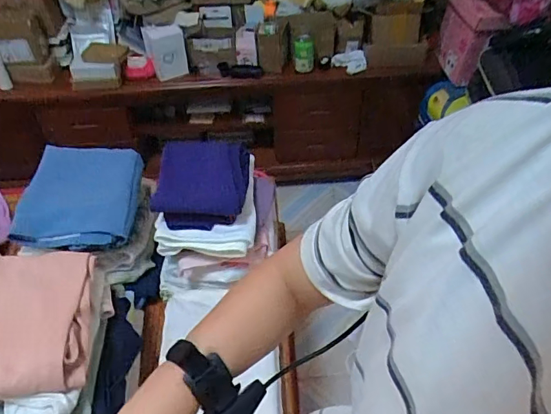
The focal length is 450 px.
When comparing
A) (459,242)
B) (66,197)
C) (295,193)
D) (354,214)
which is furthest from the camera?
(295,193)

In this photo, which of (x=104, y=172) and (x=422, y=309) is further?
(x=104, y=172)

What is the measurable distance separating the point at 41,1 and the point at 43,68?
22.1 centimetres

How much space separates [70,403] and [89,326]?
11.4 cm

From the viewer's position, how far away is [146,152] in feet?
6.20

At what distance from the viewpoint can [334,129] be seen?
6.002ft

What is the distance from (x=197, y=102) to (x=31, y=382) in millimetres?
1225

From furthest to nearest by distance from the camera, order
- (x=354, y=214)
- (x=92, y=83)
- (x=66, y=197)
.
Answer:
(x=92, y=83) > (x=66, y=197) > (x=354, y=214)

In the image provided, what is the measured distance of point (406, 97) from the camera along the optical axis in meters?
1.71

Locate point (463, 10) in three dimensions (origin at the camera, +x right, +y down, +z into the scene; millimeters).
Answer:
(583, -608, 1410)

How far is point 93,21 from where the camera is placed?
1.69 metres

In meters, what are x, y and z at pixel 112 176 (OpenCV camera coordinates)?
(-0.365, -0.067, 1.015)

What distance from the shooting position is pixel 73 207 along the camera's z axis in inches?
38.70

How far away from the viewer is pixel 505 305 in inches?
8.01

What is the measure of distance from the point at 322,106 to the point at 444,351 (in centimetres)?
156.6

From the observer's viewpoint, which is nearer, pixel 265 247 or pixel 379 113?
pixel 265 247

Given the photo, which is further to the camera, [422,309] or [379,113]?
[379,113]

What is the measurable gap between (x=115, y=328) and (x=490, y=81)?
1.23 m

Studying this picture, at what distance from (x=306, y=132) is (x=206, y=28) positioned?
1.782 ft

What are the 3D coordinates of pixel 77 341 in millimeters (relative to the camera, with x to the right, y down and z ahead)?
(-300, 204, 688)

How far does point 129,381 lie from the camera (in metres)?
0.79

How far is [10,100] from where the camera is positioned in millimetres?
1622

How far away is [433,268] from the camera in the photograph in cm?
24.3
